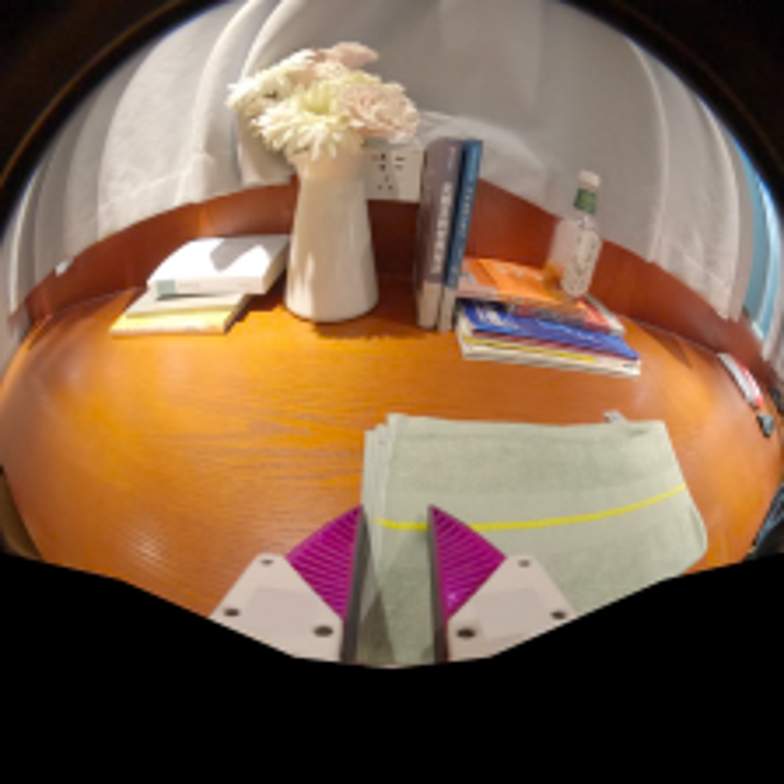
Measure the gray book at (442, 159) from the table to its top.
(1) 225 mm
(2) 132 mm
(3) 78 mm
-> 1
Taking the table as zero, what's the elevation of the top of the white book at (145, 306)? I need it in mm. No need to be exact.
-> 31 mm
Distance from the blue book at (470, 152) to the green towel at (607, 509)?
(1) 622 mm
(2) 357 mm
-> 2
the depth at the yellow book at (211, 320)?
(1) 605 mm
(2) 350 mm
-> 2
